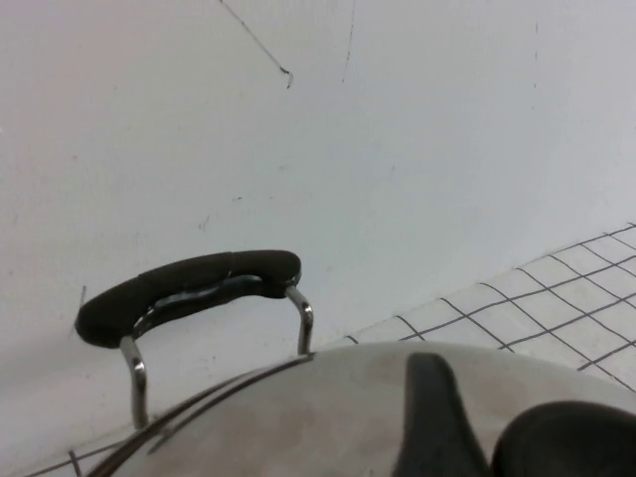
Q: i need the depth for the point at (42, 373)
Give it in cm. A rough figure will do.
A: About 32 centimeters.
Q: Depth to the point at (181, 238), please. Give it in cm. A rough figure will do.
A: About 34 centimeters.
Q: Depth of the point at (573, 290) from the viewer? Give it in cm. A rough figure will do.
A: About 53 centimeters.
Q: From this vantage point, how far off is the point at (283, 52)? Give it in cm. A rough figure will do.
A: About 33 centimeters.
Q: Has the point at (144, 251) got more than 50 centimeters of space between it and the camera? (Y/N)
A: N.
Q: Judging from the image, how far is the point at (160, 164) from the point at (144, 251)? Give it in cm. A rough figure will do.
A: About 5 centimeters.
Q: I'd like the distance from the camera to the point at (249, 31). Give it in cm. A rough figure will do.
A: About 31 centimeters.
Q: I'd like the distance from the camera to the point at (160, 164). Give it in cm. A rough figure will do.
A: About 31 centimeters.
